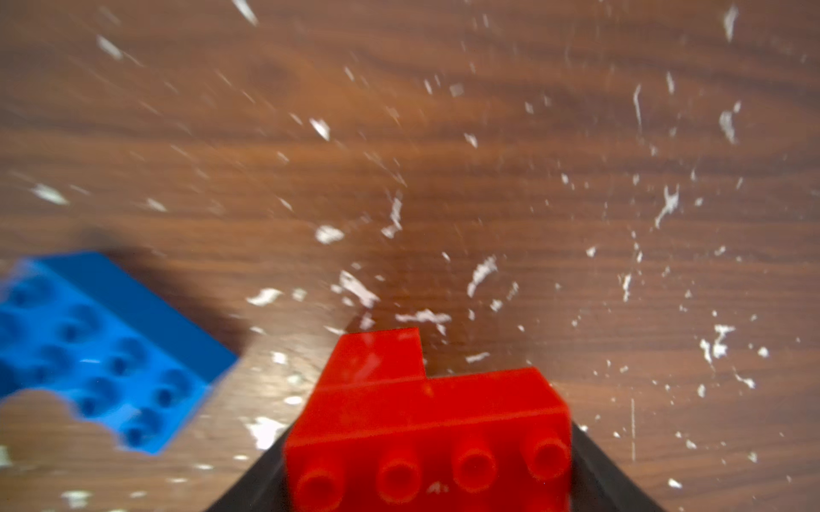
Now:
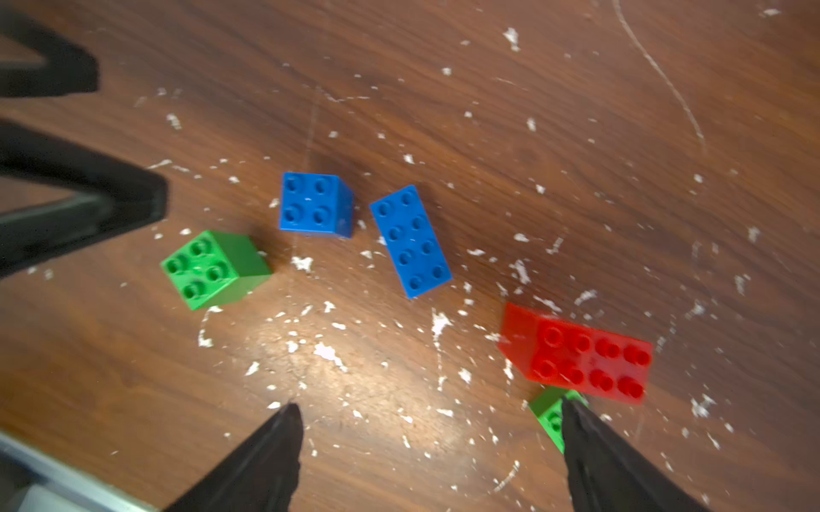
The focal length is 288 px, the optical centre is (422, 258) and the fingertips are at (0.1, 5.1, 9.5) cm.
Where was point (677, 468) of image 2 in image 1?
[704, 440]
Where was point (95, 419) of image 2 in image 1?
out of view
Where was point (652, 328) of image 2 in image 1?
[606, 270]
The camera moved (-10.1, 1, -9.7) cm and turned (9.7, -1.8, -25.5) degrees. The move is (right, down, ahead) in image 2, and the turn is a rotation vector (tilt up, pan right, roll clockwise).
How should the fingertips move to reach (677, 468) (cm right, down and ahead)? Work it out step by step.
Match in image 1: (704, 440)
Lens distortion: small
With the camera's turn undone = (704, 440) rotated by (-9.7, 1.8, 25.5) degrees = (634, 661)
Shift in y = 661 − 468 = 193 px
Pixels from centre = 661 − 258 = 403 px
Depth = (focal length × move down − pixels from centre × move ahead) / shift = (288 × 1 − 403 × (-9.7)) / 193 = (288 − (-3909.1)) / 193 = 4197.1 / 193 = 21.7 cm
Right of the camera ≈ 19.3 cm
Down from the camera ≈ 14.9 cm
From the fingertips = (right, down, depth) − fingertips = (19.3, 14.9, 21.7) − (0.1, 5.1, 9.5) = (19.2, 9.8, 12.2) cm
Between the fingers? no
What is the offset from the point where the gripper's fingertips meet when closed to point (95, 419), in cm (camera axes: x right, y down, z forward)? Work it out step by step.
Match in image 1: out of view, so can't triangulate
Depth ≈ 20.0 cm
Right of the camera ≈ -22.8 cm
Down from the camera ≈ 10.4 cm
From the fingertips = (right, down, depth) − fingertips = (-22.8, 10.4, 20.0) − (0.1, 5.1, 9.5) = (-22.9, 5.3, 10.5) cm
Between the fingers? no
